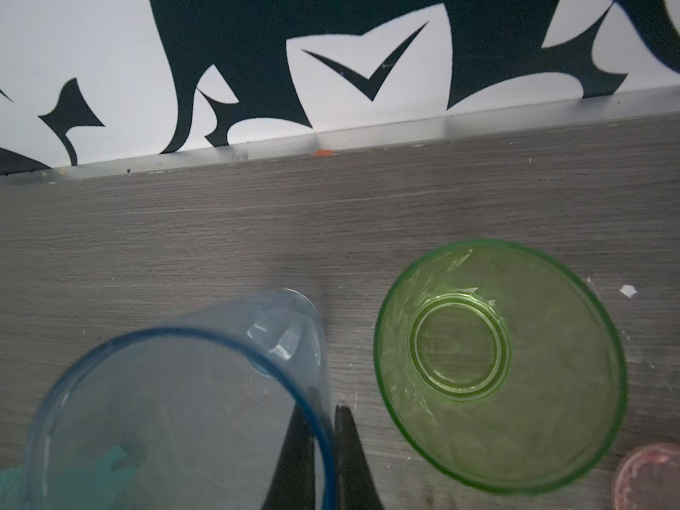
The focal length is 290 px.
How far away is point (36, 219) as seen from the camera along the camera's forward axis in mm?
333

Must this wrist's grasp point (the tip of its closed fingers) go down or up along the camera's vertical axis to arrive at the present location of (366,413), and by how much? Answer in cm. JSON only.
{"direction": "down", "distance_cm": 5.0}

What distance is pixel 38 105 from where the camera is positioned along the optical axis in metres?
0.275

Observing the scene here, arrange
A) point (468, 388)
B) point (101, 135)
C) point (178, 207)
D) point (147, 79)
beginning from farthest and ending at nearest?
point (101, 135) → point (178, 207) → point (147, 79) → point (468, 388)

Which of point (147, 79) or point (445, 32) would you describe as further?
point (147, 79)

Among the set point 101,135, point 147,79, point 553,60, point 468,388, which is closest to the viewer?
point 468,388

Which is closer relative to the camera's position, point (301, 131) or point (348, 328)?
point (348, 328)

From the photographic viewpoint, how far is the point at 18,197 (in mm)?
352

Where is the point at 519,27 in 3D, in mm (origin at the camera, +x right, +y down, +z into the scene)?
(114, -136, 184)

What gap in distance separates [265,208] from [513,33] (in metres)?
0.214

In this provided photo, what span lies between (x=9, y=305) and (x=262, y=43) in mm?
383

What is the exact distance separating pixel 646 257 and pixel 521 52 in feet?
0.483

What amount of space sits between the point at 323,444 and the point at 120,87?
1.043ft

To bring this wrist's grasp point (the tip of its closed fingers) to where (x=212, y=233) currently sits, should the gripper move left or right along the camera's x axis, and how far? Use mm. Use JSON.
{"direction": "left", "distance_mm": 116}

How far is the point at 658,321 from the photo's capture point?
167 mm

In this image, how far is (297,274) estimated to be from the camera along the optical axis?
232 millimetres

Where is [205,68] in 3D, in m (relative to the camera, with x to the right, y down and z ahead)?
(-0.107, -0.140, 0.227)

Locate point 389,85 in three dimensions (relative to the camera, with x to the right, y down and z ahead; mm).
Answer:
(39, -127, 229)

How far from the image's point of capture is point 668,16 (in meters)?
0.173

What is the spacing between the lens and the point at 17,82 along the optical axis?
0.827ft

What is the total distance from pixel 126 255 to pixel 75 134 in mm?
152

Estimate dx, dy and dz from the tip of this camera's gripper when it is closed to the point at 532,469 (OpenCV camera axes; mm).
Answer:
(69, 19, 5)

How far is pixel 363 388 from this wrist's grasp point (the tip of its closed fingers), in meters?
0.112

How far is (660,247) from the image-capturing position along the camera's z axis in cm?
17.6

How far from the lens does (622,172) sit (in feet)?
0.625

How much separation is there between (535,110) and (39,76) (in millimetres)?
418

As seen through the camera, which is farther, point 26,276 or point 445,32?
point 26,276
